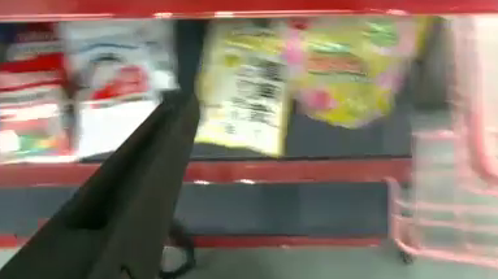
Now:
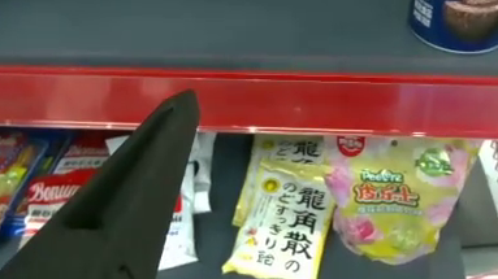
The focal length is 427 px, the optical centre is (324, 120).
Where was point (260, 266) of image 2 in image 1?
[228, 136]
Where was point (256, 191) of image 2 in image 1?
[217, 67]
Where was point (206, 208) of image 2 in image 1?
[172, 86]
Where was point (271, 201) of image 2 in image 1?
[231, 76]
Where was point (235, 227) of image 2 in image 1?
[202, 102]
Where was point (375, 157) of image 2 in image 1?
[325, 29]
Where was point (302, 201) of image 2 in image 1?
[262, 74]
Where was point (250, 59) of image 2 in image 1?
out of view
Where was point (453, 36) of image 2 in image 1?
out of view
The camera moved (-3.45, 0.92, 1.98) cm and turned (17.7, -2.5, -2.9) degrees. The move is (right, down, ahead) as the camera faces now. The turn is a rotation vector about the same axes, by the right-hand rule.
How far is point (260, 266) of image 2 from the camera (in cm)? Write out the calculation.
Same point in image 1: (228, 136)
Lens distortion: small
Without the rotation = (228, 136) rotated by (-17.7, 2.5, 2.9) degrees = (238, 268)
Shift in x = 238 - 260 = -22 px
Pixels from centre = 238 - 324 = -86 px
Depth = (focal length * move right - pixels from centre * move ahead) / shift = (427 * (-3.45) - (-86) * 1.98) / (-22) = (-1473.15 - (-170.28)) / (-22) = -1302.87 / (-22) = 59.2 cm
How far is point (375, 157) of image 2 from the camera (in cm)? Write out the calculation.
Same point in image 1: (325, 29)
Lens distortion: small
Without the rotation = (325, 29) rotated by (-17.7, 2.5, 2.9) degrees = (345, 163)
Shift in x = 345 - 375 = -30 px
Pixels from centre = 345 - 324 = 21 px
Depth = (focal length * move right - pixels from centre * move ahead) / shift = (427 * (-3.45) - 21 * 1.98) / (-30) = (-1473.15 - 41.58) / (-30) = -1514.73 / (-30) = 50.5 cm
